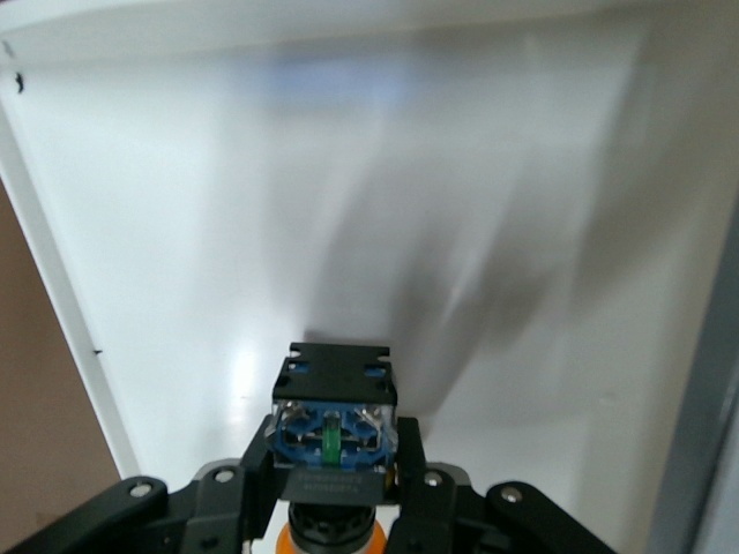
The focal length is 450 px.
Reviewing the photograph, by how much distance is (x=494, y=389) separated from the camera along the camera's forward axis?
16.4cm

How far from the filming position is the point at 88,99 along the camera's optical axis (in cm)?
13.3

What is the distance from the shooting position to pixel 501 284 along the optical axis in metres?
0.147

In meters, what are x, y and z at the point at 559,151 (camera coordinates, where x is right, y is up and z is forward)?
(0.054, 0.037, 0.128)

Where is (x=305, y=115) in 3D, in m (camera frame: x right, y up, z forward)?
(-0.019, 0.047, 0.129)

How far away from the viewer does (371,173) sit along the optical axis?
135mm

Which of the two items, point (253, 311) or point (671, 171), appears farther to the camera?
point (253, 311)

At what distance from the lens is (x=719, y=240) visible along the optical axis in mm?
135

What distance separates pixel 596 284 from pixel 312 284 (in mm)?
94

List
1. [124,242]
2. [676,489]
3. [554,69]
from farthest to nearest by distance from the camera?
[676,489] → [124,242] → [554,69]

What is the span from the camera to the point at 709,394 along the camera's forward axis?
0.155 m

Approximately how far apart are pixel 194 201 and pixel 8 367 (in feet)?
1.332

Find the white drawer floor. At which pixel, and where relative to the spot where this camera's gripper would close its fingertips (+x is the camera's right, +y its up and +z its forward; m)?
(348, 207), offset (0.003, 0.082, -0.024)

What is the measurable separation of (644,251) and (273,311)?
0.124 m

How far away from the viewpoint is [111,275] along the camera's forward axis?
0.516 ft

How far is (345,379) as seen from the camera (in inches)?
5.29

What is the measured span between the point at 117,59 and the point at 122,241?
5.7 cm
